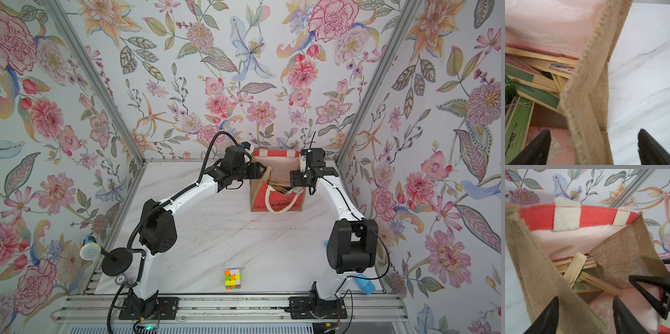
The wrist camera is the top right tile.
Measured sideways from the fingers, the position of the folding fans seen at (506, 70) is 6in left.
To aim directly at the folding fans seen at (506, 70), the end effector must shift, in its own camera frame, up.
